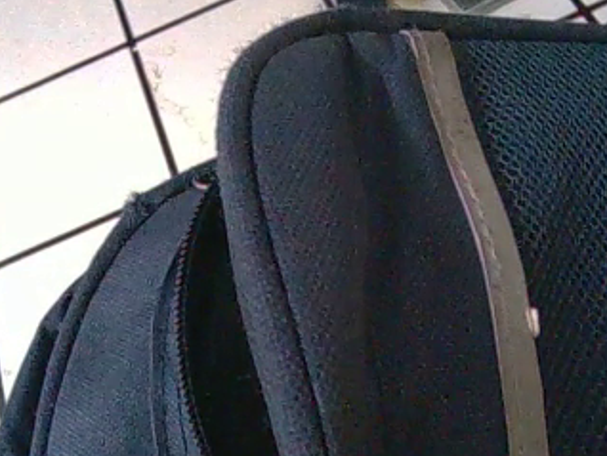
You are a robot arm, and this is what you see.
Prompt: How much distance separates the camera from the spot at (x=543, y=113) in centimeters?
Response: 15.7

Prompt: What is the Euclidean distance between the spot at (x=495, y=174) and the spot at (x=254, y=4) in centimeters?
Response: 27.1

Prompt: does the spot at (x=245, y=210) sit closer to the lens than the spot at (x=495, y=174) does
Response: Yes.

Prompt: Depth check: is the spot at (x=254, y=4) in front of the spot at (x=474, y=151) from the camera's point of view?
Response: No.

Prompt: What's the distance to the spot at (x=2, y=121) from the camera position in centimeters?
Response: 39.1

